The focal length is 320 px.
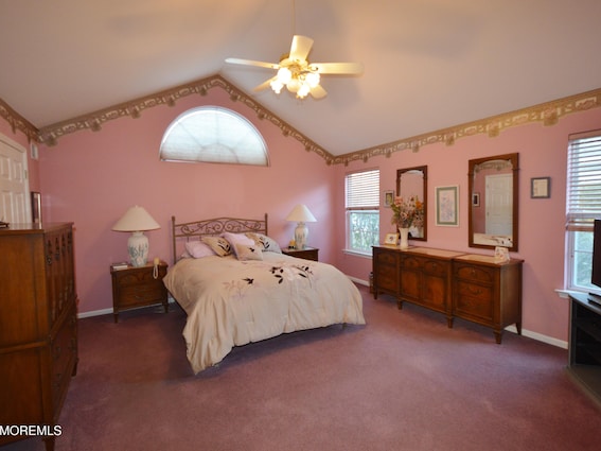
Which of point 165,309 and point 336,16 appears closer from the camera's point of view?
point 336,16

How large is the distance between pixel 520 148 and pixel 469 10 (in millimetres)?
1605

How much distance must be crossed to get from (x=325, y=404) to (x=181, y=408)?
3.42 ft

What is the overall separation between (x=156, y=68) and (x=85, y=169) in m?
1.66

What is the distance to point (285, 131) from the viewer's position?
5713 millimetres

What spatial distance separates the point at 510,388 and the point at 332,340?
5.17 feet

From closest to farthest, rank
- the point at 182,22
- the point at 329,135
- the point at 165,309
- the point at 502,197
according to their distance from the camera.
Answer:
the point at 182,22 → the point at 502,197 → the point at 165,309 → the point at 329,135

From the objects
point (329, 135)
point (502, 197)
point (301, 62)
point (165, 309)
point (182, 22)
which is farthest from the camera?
point (329, 135)

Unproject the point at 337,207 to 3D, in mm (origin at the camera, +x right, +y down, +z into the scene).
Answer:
(723, -351, 6255)

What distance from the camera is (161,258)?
470 centimetres

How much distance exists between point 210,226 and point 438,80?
3.69 m

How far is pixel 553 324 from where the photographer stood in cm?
326

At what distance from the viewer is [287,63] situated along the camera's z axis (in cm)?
250

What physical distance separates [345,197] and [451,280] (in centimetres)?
278

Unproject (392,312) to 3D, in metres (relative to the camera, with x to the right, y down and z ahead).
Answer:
(1.22, 1.15, 4.24)

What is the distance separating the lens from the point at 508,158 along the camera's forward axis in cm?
357

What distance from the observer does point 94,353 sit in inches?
124

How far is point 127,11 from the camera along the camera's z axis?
252 cm

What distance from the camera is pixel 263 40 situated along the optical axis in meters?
3.84

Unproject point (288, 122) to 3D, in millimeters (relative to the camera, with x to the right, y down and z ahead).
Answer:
(-210, -1832, 5690)

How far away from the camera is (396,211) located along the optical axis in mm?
4576

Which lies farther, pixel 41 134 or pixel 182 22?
pixel 41 134

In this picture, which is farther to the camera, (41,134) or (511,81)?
(41,134)
